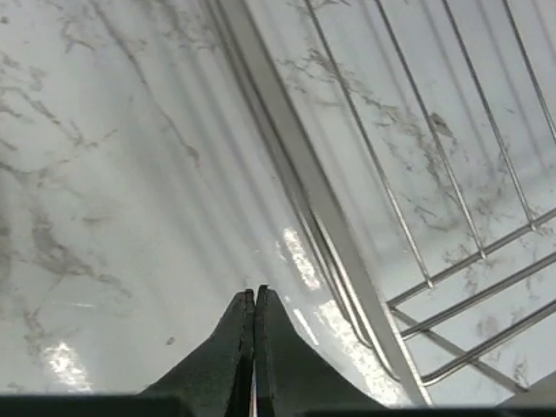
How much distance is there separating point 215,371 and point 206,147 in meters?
0.162

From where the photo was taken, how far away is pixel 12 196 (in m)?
0.218

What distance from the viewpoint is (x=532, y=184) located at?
0.280m

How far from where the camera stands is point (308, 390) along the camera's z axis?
0.079 m

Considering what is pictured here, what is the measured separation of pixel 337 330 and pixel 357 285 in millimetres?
24

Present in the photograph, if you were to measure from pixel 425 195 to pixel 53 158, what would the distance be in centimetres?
17.3

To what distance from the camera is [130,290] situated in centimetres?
22.9

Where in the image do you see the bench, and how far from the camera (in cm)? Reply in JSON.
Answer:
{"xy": [90, 168], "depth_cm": 22.6}

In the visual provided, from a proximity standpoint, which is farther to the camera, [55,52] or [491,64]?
[491,64]

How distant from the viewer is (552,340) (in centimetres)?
28.3

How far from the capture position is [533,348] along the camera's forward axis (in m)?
0.280

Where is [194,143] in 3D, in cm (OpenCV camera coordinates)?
(-3.7, -2.8, 23.7)

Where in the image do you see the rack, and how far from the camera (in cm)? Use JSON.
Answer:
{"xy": [288, 147], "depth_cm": 24.8}

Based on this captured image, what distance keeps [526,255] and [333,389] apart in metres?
0.233

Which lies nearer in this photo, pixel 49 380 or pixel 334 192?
pixel 49 380

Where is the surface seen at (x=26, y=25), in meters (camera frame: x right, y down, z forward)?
(-0.104, -0.076, 0.221)

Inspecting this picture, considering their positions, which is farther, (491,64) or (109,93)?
(491,64)

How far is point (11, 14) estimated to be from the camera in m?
0.219

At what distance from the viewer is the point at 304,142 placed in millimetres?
250
